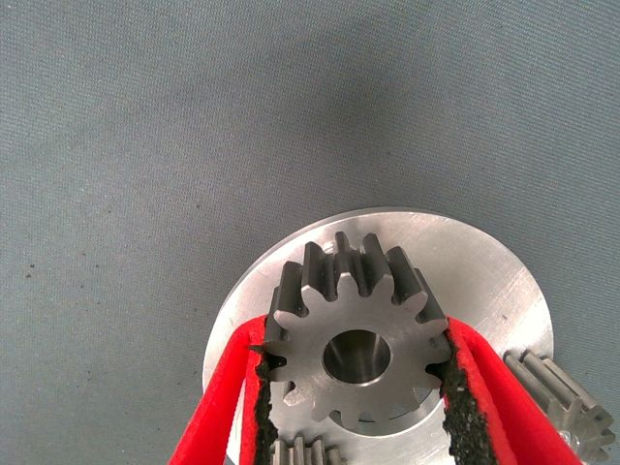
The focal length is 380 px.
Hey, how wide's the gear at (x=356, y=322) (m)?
0.037
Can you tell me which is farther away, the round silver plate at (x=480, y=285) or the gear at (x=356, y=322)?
round silver plate
